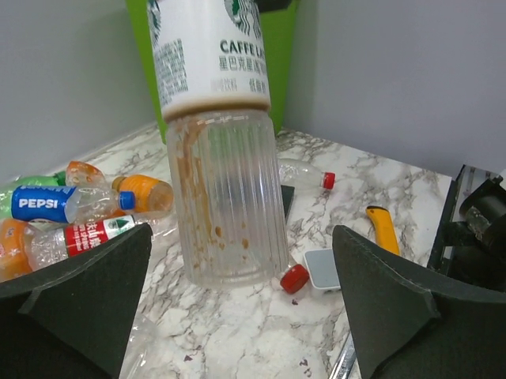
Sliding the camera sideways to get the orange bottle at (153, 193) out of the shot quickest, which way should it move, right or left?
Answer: right
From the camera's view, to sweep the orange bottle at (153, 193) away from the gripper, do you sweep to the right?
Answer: no
